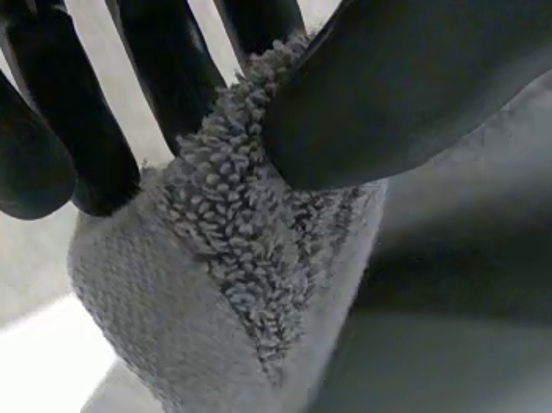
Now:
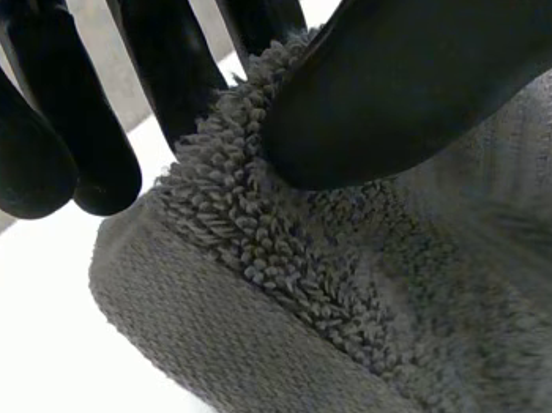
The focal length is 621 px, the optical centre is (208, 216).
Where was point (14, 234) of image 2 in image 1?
out of view
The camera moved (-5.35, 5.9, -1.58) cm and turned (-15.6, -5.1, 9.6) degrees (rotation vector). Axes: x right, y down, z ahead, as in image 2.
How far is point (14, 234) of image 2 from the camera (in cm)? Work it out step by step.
In image 1: out of view, so can't triangulate
Depth ≈ 67.7 cm
